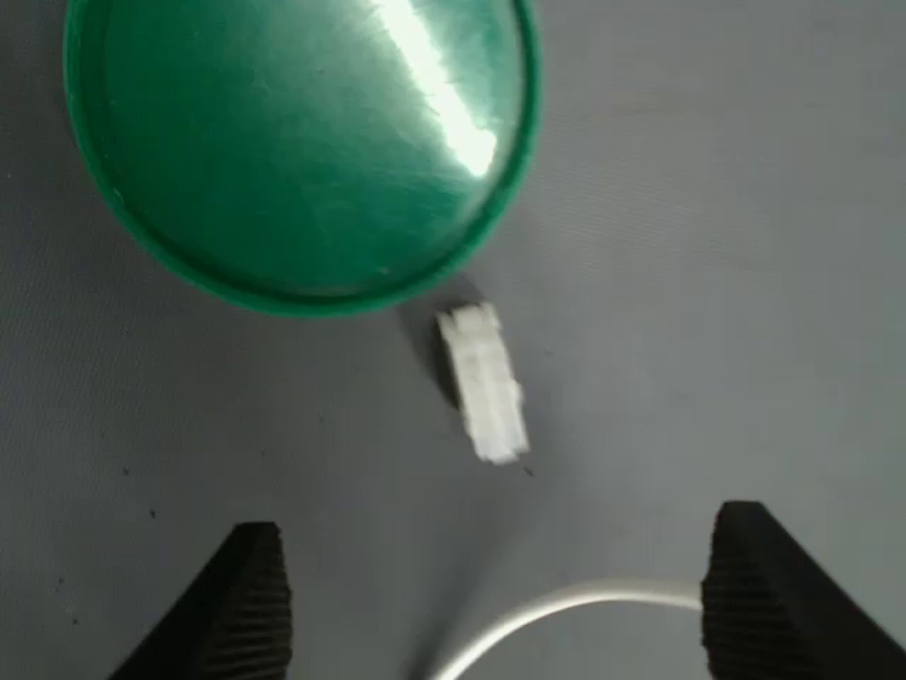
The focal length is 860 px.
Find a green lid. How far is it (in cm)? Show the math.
Position in the image: (299, 142)
Edges: (84, 158), (528, 158)
Apparent span = 528 − 84 = 444 px
Actual span ≈ 8.5 cm
Distance from the camera = focal length × actual span ÷ apparent span = 860 × 8.5 ÷ 444 = 16.5 cm
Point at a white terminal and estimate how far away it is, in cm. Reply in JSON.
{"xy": [482, 381], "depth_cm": 17.1}
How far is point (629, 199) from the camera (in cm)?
18.1
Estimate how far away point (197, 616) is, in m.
0.095
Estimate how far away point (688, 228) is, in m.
0.184
